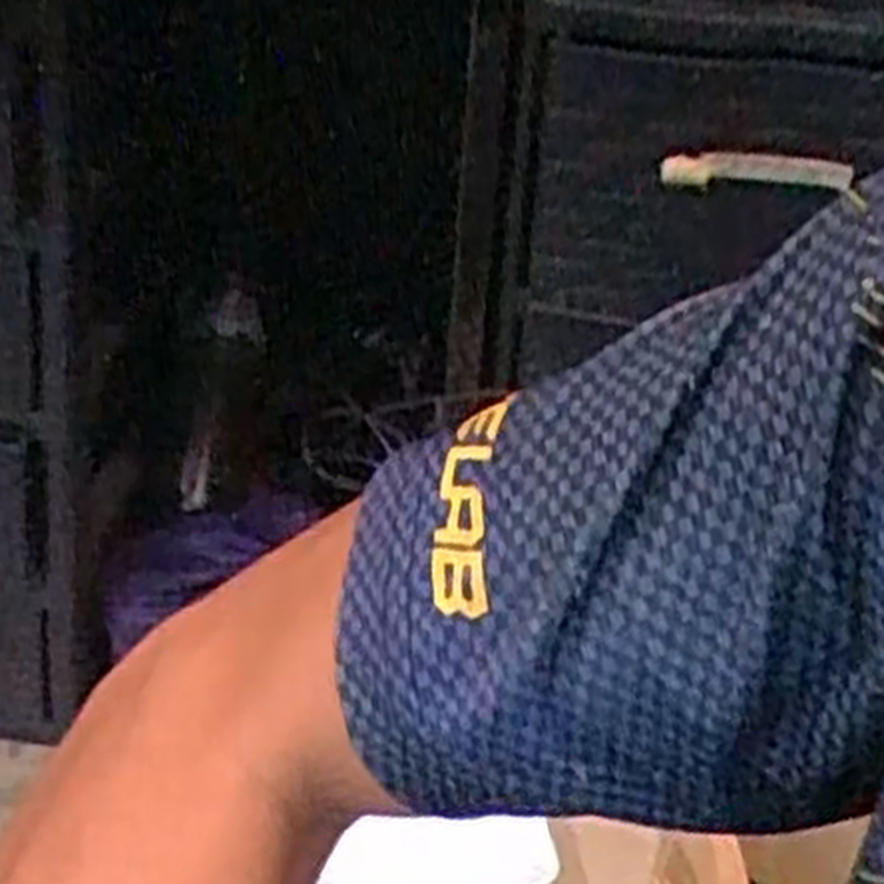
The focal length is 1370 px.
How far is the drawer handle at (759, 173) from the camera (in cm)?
85.1
